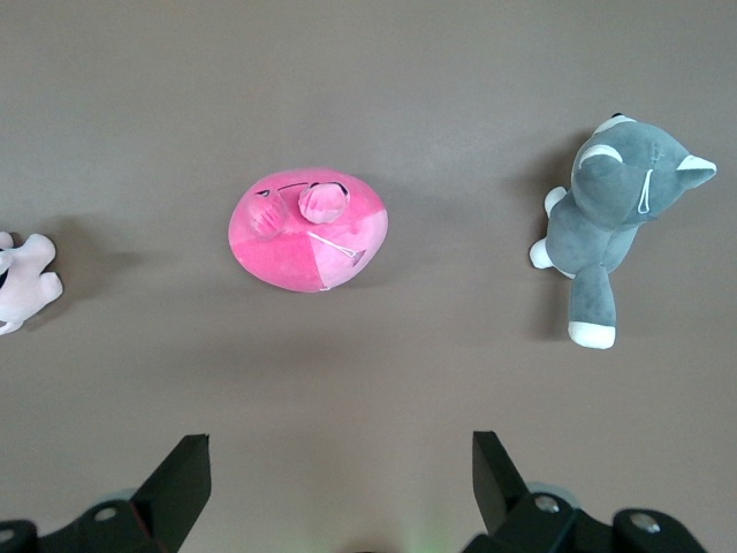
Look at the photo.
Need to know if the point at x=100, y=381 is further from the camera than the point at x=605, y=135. Yes.
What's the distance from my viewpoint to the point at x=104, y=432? 67.3 centimeters.
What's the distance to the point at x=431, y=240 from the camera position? 62.1 centimeters.
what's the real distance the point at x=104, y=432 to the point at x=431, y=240 57.1 centimeters.
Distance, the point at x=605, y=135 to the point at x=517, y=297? 24.4 centimeters.
